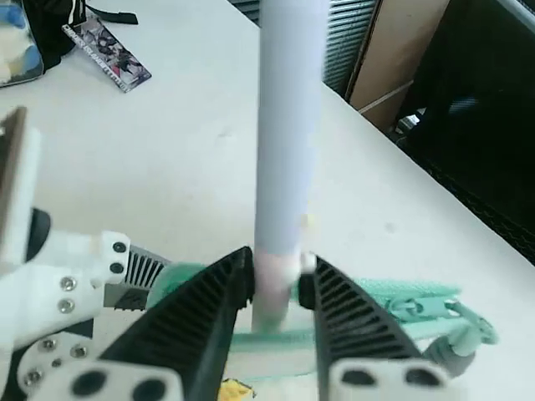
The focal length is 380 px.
Next: overall length of the printed card. In millimeters, please. Answer in JSON.
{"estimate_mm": 101}
How far from the camera would you say the white pen is in millimeters? Answer in JSON.
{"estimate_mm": 101}
